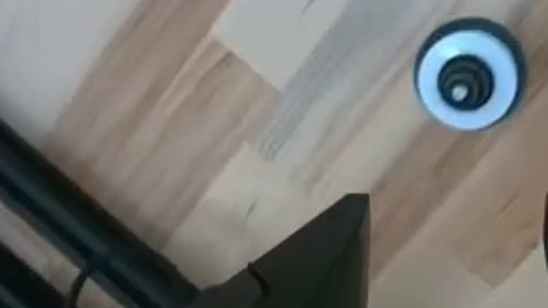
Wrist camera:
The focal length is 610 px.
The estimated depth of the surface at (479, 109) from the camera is 160mm.
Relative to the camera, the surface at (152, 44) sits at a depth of 304mm.
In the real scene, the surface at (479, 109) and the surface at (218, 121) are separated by 162mm, point to point.
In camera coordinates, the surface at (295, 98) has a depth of 284mm.
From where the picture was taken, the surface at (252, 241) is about 307mm away.
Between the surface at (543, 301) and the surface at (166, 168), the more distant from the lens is the surface at (166, 168).
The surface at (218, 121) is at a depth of 300mm.
